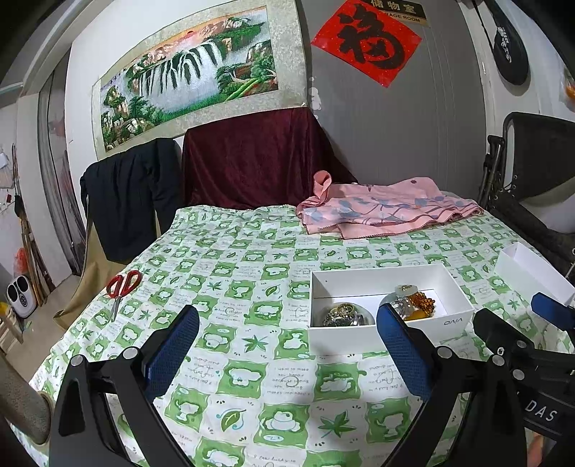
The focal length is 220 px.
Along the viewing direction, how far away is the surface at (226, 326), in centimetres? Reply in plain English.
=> Looking through the camera, the surface at (226, 326) is about 25.7 cm away.
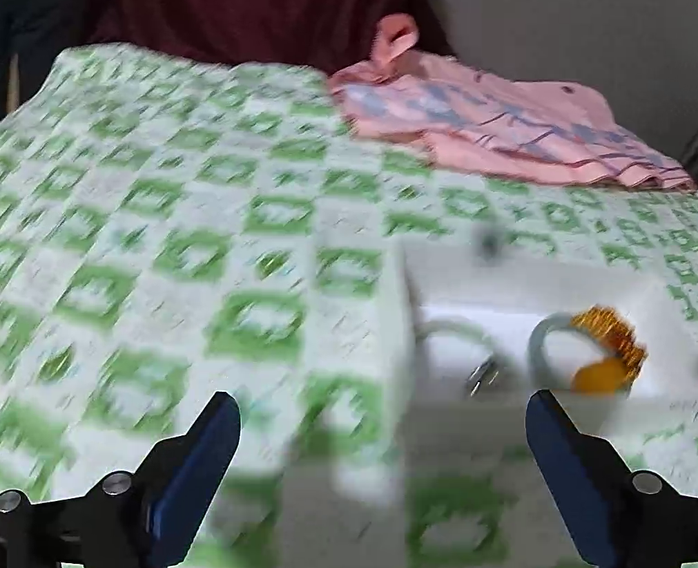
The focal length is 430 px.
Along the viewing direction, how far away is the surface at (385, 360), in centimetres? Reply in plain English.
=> Looking through the camera, the surface at (385, 360) is about 20.6 cm away.
